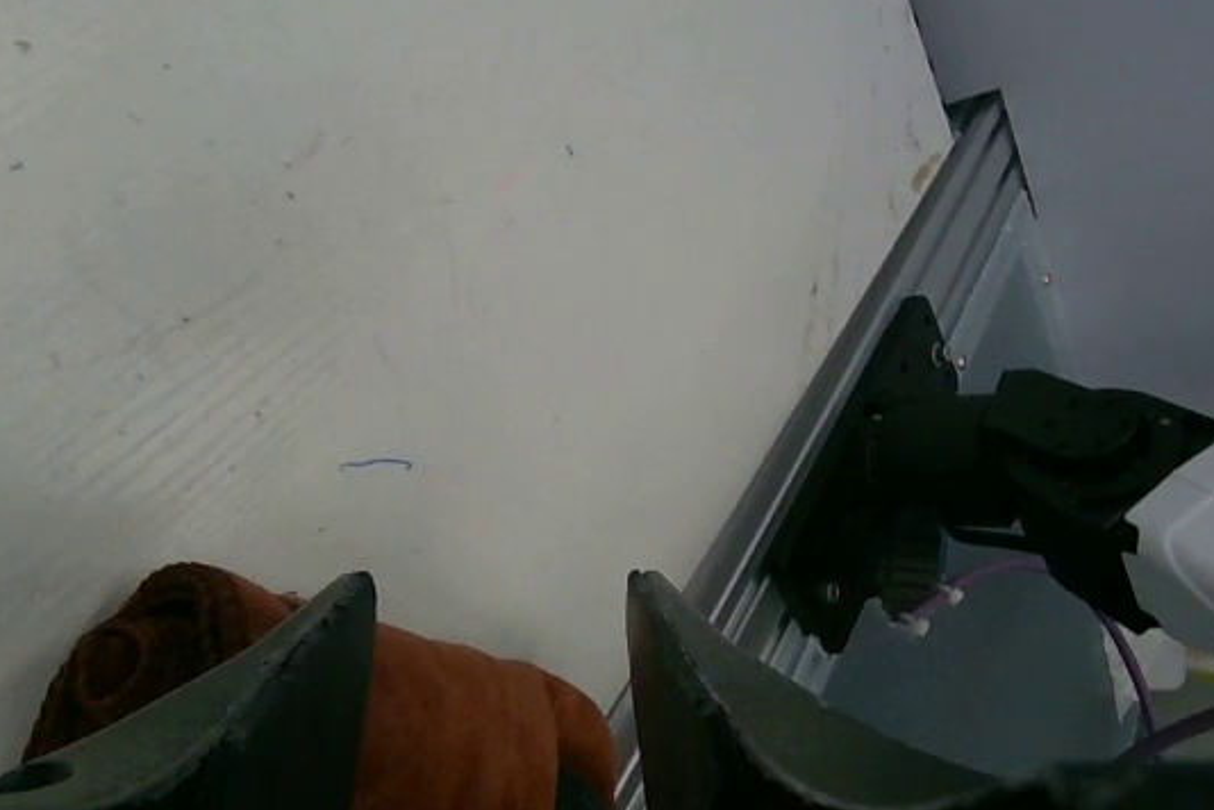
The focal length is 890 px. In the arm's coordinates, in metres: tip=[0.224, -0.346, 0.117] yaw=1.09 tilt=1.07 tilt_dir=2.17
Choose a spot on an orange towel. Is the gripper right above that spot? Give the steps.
Orange towel: at (458, 756)
Where the gripper would land: (236, 541)
Gap right in the picture ≈ 0.024 m
Gap up in the picture ≈ -0.044 m
Picture right, in the arm's axes = (cos(yaw), sin(yaw)) = (cos(1.09), sin(1.09)) = (0.462, 0.887)
Picture up, in the arm's axes = (-sin(yaw), cos(yaw)) = (-0.887, 0.462)
Move = gap right · picture right + gap up · picture up = 0.024 · (0.462, 0.887) + (-0.044) · (-0.887, 0.462) = (0.050, 0.001) m
Goal = tip + move = (0.224, -0.346) + (0.050, 0.001) = (0.274, -0.345) m
Distance to move = √(0.050² + 0.001²) = 0.050 m
Lined up (within 0.02 m)? 0.050 ≥ 0.02, so no
